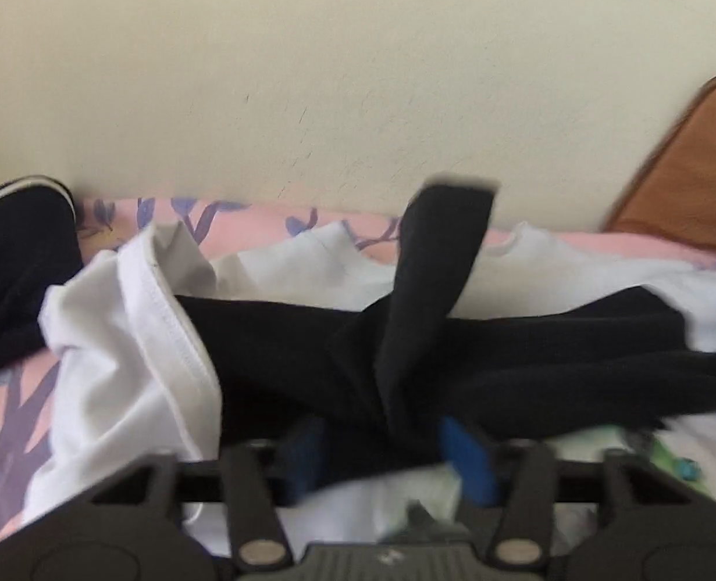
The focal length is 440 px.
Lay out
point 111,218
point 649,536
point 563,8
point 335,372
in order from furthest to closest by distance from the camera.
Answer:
point 111,218
point 563,8
point 335,372
point 649,536

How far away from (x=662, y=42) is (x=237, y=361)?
401mm

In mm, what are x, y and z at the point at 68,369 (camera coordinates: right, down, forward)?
(-115, 29, 142)

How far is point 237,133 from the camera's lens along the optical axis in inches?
12.75

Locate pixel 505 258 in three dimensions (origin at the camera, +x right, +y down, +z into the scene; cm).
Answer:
(10.8, -2.4, 30.6)

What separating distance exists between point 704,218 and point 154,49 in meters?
0.520

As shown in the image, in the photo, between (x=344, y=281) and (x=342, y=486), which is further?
(x=344, y=281)

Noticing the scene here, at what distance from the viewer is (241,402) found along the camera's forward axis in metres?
0.157

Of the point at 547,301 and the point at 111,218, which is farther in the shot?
the point at 111,218

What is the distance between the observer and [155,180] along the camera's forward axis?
34.2 centimetres

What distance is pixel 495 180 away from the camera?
34.6 centimetres

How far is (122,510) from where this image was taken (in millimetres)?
62

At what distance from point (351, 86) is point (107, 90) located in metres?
0.206

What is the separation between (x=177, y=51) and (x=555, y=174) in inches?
12.94

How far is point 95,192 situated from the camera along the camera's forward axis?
1.133ft

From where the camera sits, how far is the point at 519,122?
12.39 inches

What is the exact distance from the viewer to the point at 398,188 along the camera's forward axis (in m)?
0.351

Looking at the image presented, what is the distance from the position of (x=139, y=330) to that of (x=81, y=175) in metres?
0.289

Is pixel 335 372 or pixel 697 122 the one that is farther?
pixel 697 122

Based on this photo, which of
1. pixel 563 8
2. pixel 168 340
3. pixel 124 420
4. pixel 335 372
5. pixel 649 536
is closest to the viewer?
pixel 649 536

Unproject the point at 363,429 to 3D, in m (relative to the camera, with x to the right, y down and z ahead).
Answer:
(0.002, 0.052, 0.158)

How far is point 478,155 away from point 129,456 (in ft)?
1.052

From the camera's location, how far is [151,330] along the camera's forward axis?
14.5 centimetres
